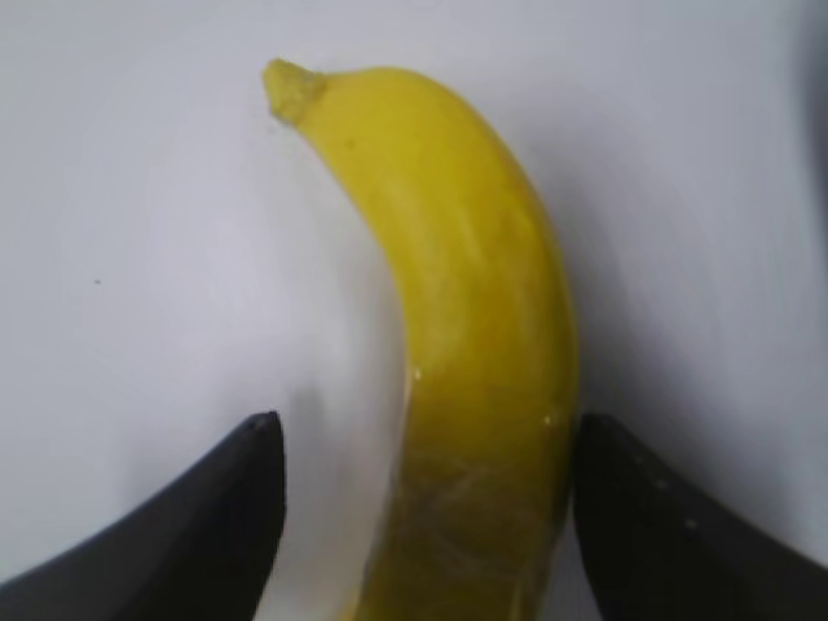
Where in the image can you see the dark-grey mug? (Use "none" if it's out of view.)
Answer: none
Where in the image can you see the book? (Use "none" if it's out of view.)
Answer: none
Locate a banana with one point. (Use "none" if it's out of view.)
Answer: (471, 374)
